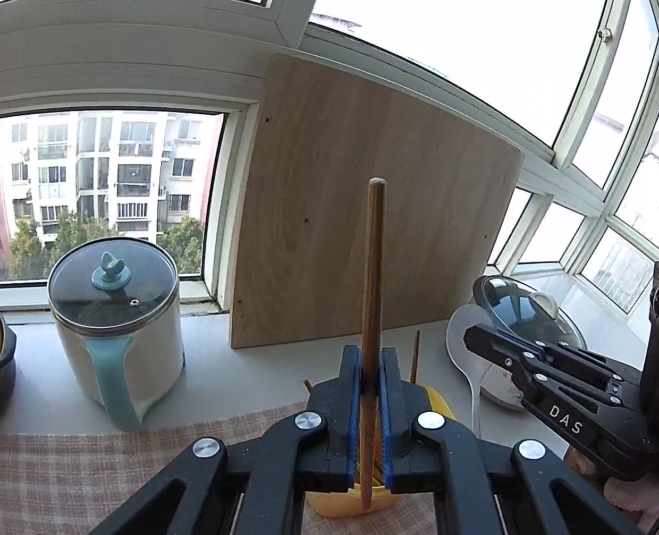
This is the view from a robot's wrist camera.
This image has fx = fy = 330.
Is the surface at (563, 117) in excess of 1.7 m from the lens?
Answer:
no
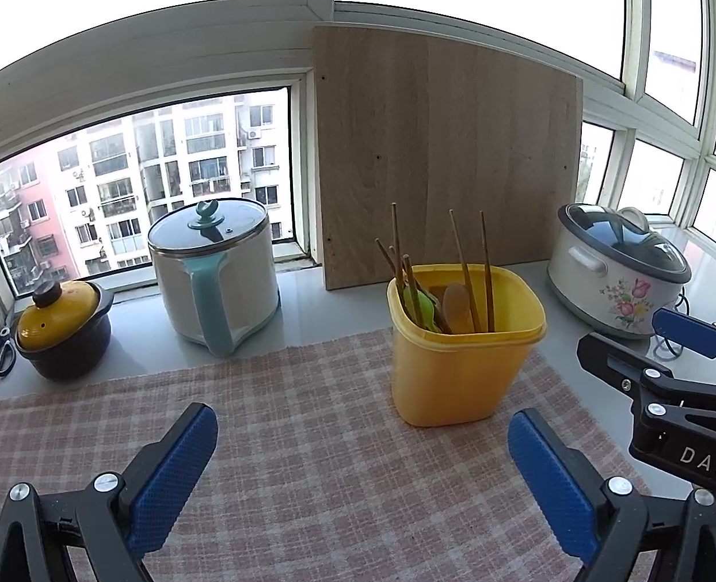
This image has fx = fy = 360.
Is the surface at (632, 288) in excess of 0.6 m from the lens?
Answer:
no
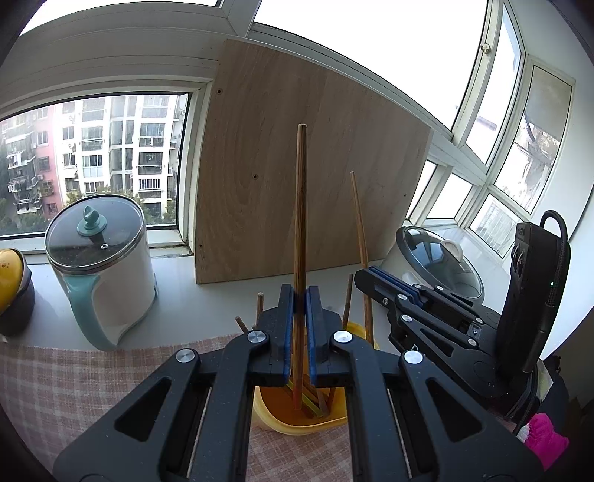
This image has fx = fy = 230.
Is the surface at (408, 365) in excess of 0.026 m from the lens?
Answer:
yes
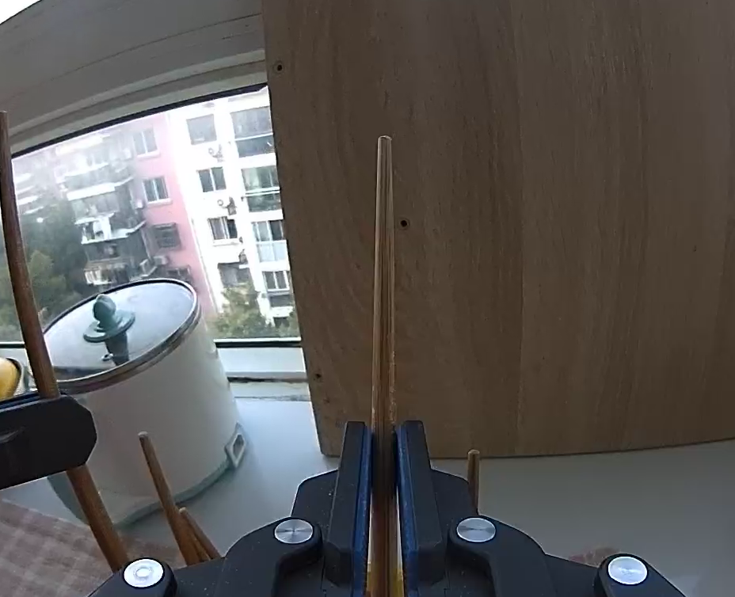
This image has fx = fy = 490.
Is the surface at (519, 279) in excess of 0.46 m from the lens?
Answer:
no
